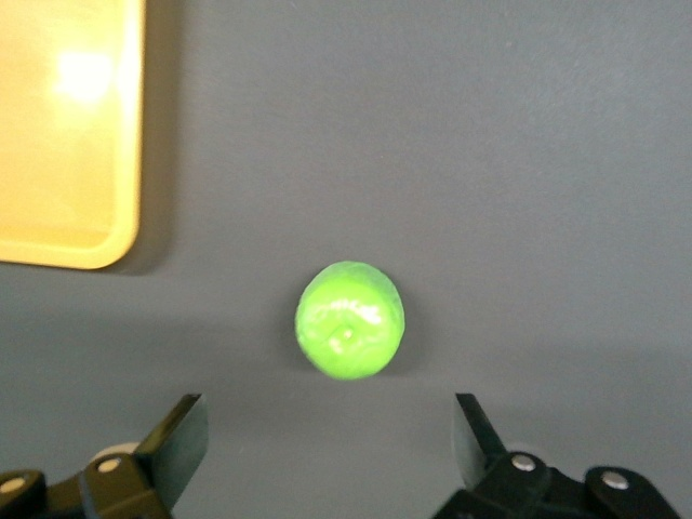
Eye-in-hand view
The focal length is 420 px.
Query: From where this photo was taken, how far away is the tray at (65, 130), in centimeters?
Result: 31
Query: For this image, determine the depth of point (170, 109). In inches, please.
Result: 12
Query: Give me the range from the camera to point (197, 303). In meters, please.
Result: 0.33
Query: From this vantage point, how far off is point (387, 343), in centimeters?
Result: 26
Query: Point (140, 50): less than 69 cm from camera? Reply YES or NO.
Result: YES
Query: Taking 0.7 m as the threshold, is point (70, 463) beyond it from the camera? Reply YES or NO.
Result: NO
